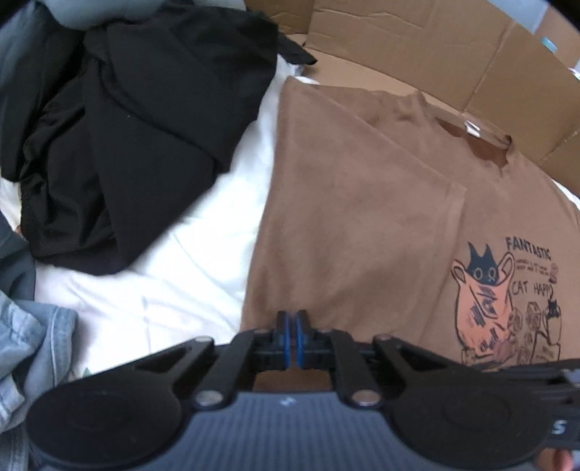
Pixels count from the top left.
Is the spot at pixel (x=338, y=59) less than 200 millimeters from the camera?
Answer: no
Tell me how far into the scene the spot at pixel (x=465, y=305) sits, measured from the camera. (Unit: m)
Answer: approx. 0.183 meters
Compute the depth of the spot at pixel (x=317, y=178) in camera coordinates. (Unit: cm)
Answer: approx. 19.2 centimeters
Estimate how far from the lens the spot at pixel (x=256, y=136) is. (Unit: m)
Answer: approx. 0.199 meters
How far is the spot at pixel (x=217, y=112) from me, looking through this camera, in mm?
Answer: approx. 163 millimeters
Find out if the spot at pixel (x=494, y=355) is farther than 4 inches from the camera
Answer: yes
